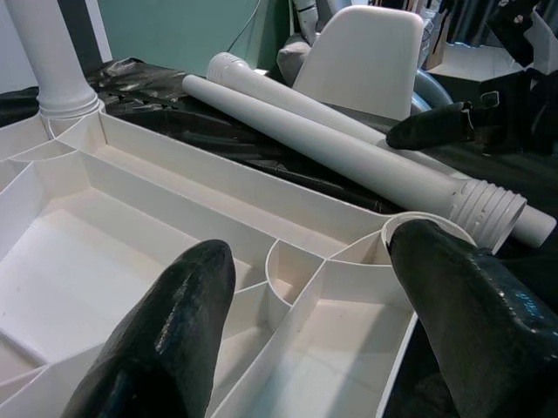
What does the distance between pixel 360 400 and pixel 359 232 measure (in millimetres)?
112

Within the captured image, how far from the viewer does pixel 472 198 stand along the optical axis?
0.240 m

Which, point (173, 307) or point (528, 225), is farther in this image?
point (528, 225)

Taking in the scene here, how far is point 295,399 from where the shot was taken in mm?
168

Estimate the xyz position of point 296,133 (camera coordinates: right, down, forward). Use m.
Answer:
(0.014, -0.068, 0.325)

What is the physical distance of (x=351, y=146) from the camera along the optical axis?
0.968 feet

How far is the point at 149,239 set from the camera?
252 millimetres

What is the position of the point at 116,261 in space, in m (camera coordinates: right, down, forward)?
(-0.111, 0.036, 0.238)

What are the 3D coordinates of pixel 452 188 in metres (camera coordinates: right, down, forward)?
(0.121, -0.014, 0.251)

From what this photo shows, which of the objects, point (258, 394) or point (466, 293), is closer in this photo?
point (466, 293)

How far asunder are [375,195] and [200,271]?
23.9 cm

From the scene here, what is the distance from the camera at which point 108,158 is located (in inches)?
13.87

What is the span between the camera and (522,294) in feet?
0.204

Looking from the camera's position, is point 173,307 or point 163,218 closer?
point 173,307

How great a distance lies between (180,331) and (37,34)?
36.9 cm

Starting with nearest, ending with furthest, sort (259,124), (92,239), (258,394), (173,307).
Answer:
(173,307), (258,394), (92,239), (259,124)

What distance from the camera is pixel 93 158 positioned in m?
0.285

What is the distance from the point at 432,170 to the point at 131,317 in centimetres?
25.2

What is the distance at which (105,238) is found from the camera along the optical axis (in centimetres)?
25.4

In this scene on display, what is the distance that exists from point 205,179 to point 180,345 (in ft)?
0.867

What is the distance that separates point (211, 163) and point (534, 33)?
23.9 cm

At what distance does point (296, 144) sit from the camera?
331 millimetres

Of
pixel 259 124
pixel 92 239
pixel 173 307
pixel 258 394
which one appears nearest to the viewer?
pixel 173 307
